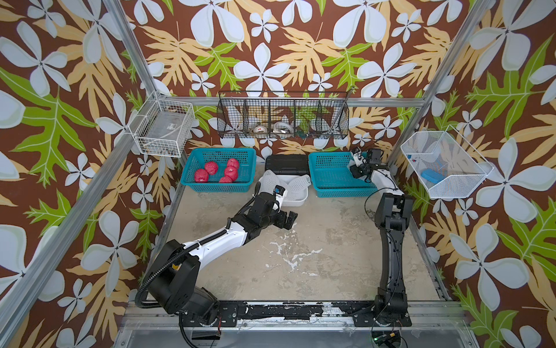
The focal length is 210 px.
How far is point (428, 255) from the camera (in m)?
0.95
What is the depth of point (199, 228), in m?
0.98
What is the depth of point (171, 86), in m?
0.92
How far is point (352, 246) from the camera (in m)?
0.93
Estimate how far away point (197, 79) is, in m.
0.89
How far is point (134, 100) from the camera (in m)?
0.81
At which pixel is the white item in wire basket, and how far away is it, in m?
(278, 126), 1.008 m
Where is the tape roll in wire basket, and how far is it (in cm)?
(258, 129), 97.8 cm
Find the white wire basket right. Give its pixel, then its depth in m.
(443, 162), 0.855 m
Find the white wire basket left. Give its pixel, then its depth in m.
(161, 128), 0.866 m
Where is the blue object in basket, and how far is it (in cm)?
(432, 175), 81.8 cm
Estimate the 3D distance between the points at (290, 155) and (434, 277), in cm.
86.3
